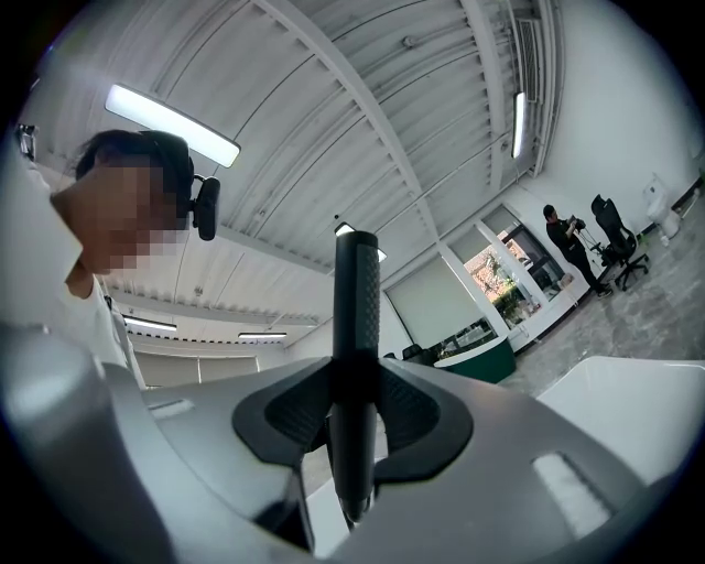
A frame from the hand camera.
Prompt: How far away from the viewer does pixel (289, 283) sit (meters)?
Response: approximately 2.79 m

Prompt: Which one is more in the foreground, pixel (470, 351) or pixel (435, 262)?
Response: pixel (470, 351)

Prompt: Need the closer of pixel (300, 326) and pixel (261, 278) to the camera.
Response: pixel (261, 278)

